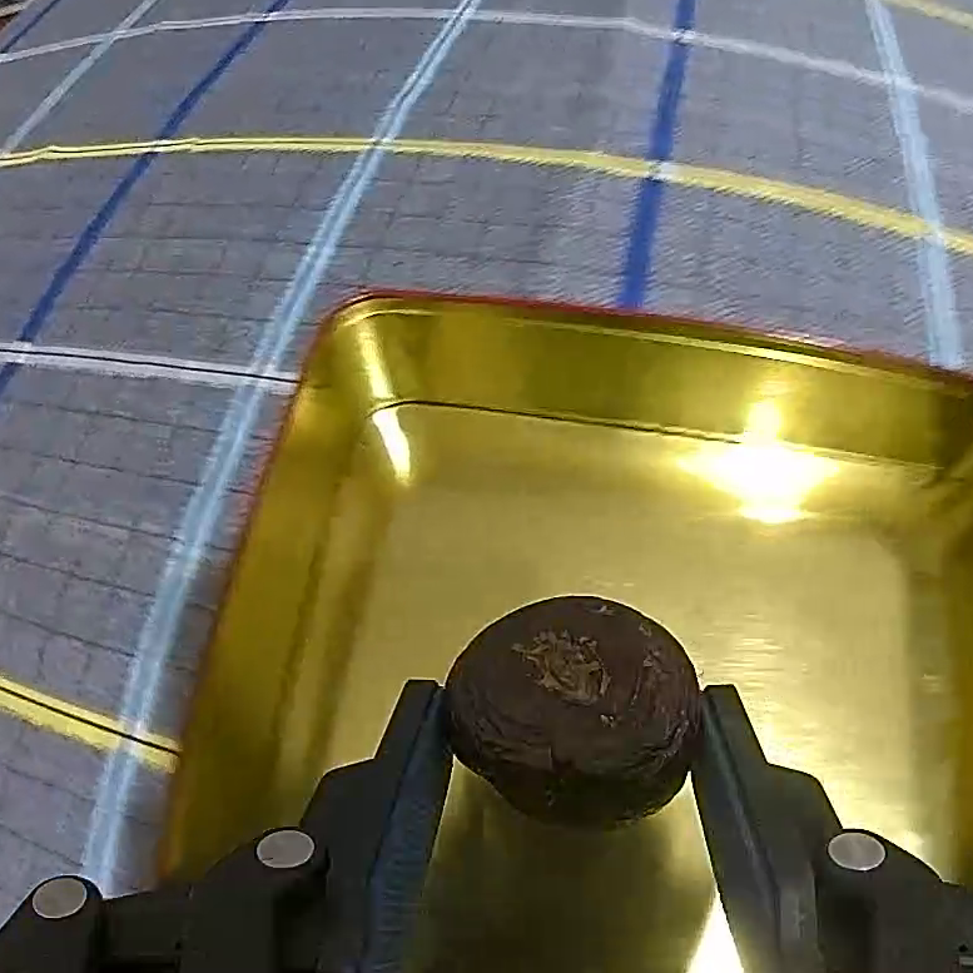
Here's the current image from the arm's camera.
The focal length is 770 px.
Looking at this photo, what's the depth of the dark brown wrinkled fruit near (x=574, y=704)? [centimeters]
10.8 centimeters.
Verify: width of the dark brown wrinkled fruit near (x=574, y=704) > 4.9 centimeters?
No.
